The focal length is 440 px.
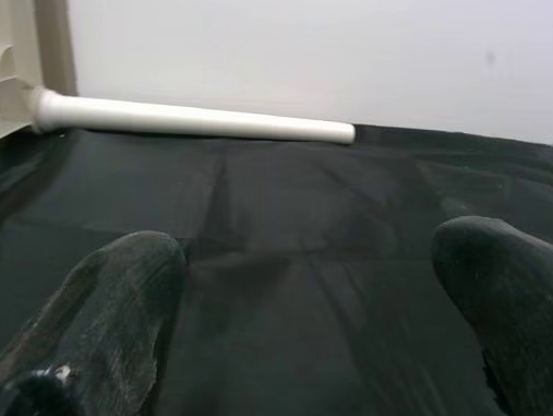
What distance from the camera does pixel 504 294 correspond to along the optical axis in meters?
0.08

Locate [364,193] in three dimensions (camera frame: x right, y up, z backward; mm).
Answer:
(80, 13, -399)

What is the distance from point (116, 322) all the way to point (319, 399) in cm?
13.3

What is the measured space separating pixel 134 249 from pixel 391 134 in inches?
21.29

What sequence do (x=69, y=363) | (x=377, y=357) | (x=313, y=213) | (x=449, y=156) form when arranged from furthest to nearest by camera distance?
(x=449, y=156) → (x=313, y=213) → (x=377, y=357) → (x=69, y=363)

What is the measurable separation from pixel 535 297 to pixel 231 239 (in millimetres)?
242

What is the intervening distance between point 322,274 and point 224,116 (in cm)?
32.9

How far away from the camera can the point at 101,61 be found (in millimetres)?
566

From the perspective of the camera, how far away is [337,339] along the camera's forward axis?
213 mm

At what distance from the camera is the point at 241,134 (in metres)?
0.55

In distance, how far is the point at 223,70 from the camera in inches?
22.62

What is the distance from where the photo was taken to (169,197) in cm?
36.4

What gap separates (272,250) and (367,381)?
11.8 centimetres

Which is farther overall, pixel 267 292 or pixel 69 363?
pixel 267 292

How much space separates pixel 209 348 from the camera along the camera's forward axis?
0.660ft

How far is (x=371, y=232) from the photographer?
32.6cm

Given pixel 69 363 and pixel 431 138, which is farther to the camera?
pixel 431 138

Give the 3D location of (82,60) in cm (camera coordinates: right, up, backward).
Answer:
(-25.3, 19.2, -56.5)

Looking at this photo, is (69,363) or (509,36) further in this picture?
(509,36)

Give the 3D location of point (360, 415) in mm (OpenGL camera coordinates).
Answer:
(32, -80, -173)

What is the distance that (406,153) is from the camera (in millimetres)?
515

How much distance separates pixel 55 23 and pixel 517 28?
0.59 metres

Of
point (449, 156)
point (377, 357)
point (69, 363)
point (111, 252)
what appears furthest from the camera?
point (449, 156)
